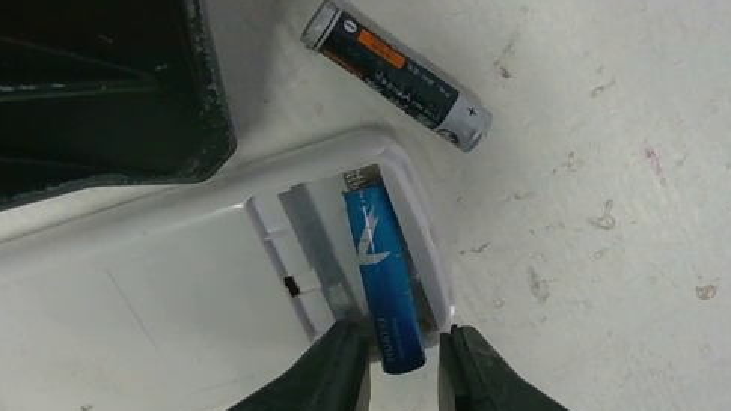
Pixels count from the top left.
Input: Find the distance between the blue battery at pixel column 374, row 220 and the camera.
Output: 0.136 m
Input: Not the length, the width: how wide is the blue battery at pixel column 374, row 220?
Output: 0.010 m
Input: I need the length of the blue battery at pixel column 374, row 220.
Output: 0.042 m
